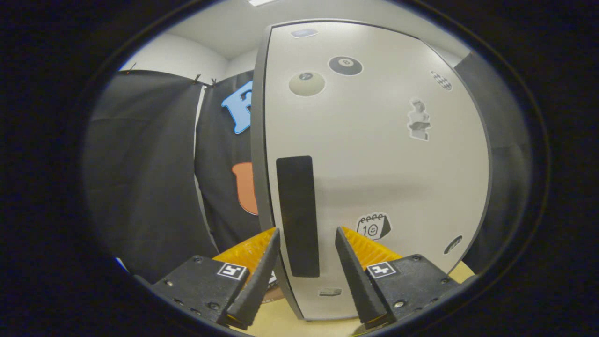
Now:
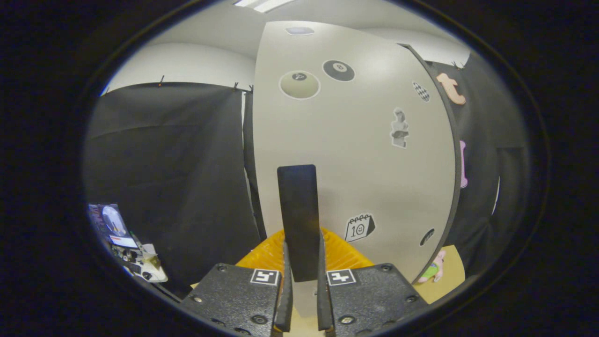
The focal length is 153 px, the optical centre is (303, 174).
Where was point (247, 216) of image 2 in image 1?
[203, 231]
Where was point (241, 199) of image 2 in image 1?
[195, 212]
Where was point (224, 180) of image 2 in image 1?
[176, 191]
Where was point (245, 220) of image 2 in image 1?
[202, 237]
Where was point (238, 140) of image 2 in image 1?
[192, 145]
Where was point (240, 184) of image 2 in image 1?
[193, 195]
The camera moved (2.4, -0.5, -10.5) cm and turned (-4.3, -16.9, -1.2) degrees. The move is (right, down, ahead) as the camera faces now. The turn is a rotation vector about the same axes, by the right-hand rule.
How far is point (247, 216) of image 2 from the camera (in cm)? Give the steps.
Match in image 1: (203, 231)
Lens distortion: too large to triangulate
Estimated depth ≈ 120.5 cm
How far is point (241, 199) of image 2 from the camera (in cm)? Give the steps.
Match in image 1: (195, 212)
Lens distortion: too large to triangulate
Estimated depth ≈ 118.3 cm
